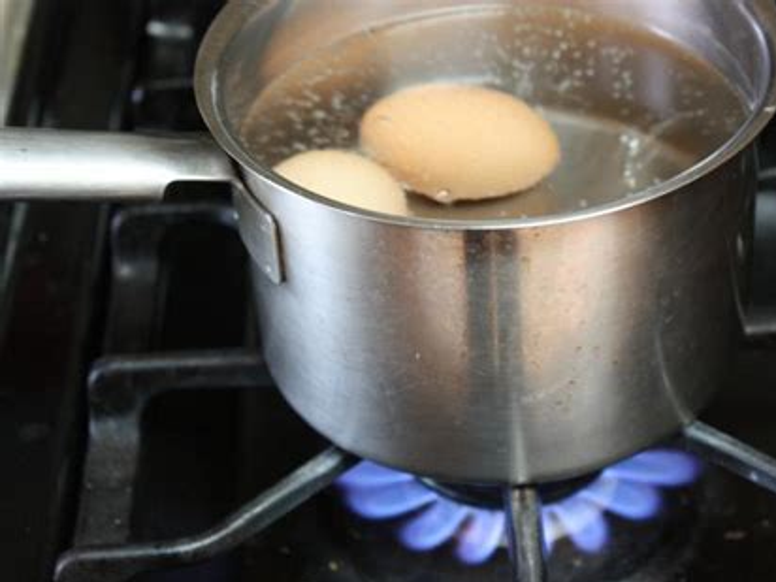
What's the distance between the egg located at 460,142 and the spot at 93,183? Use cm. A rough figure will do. They're about 10 centimeters apart.
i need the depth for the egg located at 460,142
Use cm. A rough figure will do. That's 61 centimeters.
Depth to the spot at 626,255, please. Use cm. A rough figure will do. Around 54 centimeters.
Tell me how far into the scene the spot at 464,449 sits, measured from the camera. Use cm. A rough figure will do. Close to 58 centimeters.
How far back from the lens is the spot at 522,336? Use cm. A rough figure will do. Looks like 55 centimeters.
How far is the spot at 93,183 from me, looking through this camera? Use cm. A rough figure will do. 57 centimeters from the camera.
